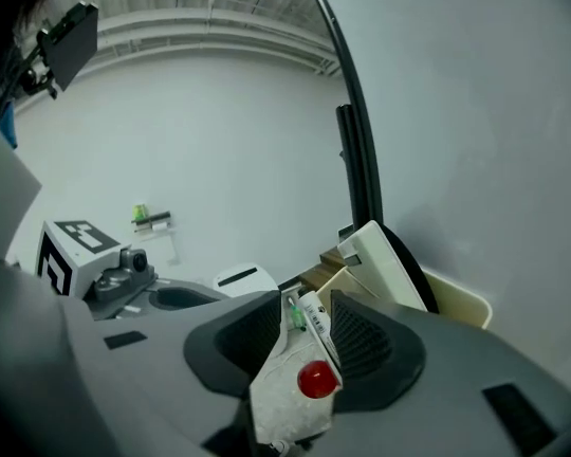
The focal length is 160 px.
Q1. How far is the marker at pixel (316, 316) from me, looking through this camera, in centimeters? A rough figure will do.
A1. 13 cm.

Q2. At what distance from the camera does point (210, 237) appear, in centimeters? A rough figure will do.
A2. Looks like 128 cm.

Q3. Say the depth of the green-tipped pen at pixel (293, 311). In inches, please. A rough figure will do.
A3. About 46 in.

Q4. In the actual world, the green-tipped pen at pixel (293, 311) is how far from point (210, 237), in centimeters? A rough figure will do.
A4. About 87 cm apart.

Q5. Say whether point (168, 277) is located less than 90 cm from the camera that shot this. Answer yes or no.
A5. no

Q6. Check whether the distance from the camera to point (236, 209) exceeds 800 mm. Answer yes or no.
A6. yes

